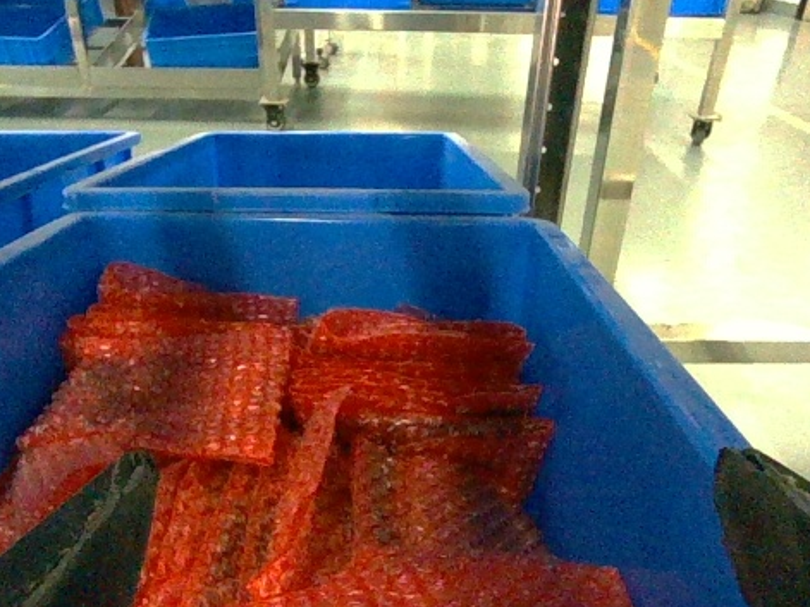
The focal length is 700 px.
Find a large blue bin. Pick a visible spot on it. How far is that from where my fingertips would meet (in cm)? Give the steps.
Where the fingertips would meet: at (430, 480), depth ≈ 10.1 cm
Large blue bin: at (403, 172), depth ≈ 95.1 cm
Forward = object depth - fingertip depth = 95.1 - 10.1 = 85.0 cm
Right of the fingertips ≈ 3.8 cm
Down from the fingertips ≈ -23.0 cm
Straight-line distance = √(forward² + right² + down²) = √(85.0² + 3.8² + (-23.0)²) = 88.1 cm
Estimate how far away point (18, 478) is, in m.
0.34
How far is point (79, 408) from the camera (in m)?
0.38
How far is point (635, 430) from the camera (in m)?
0.27
